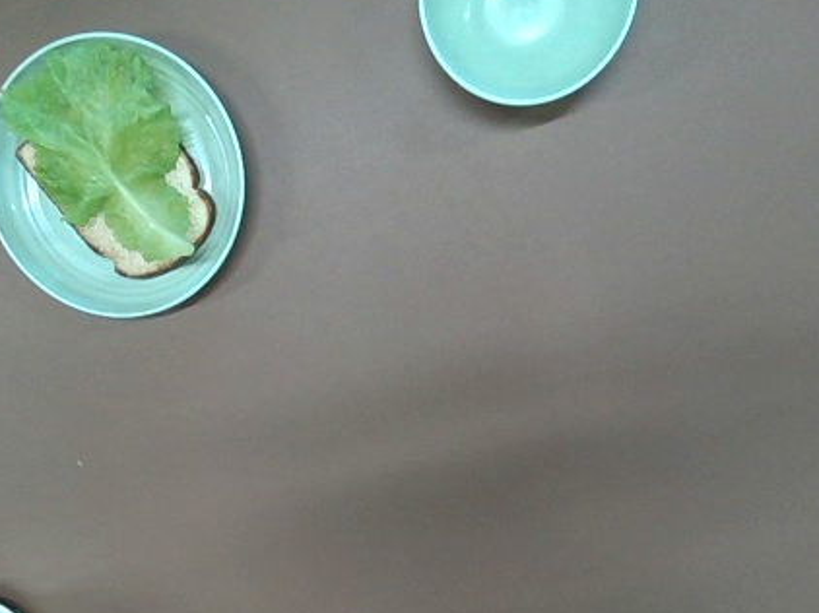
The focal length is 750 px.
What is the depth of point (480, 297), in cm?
56.2
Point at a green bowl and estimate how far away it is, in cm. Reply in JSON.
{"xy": [524, 18], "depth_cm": 50.3}
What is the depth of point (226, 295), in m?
0.582
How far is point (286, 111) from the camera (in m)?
0.545
